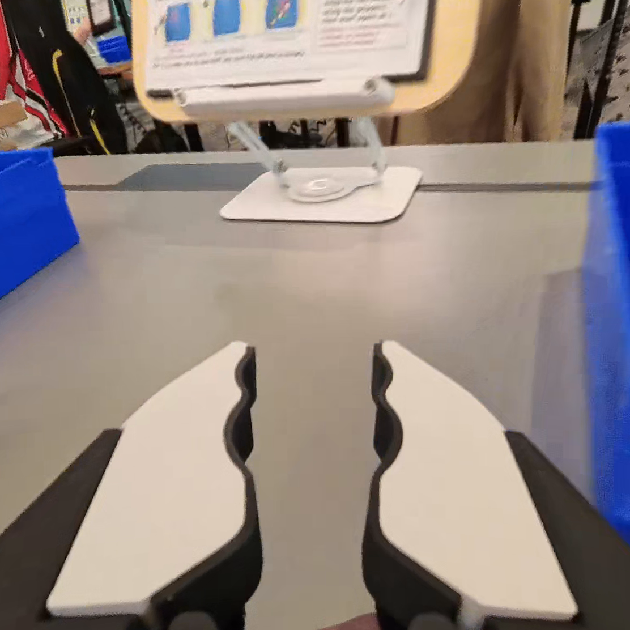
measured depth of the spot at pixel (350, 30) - 43.6 cm.
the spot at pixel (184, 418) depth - 9.3 cm.
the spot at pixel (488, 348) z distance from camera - 31.4 cm.
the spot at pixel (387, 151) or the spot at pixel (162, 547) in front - The spot at pixel (162, 547).
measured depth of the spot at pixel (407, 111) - 42.9 cm.
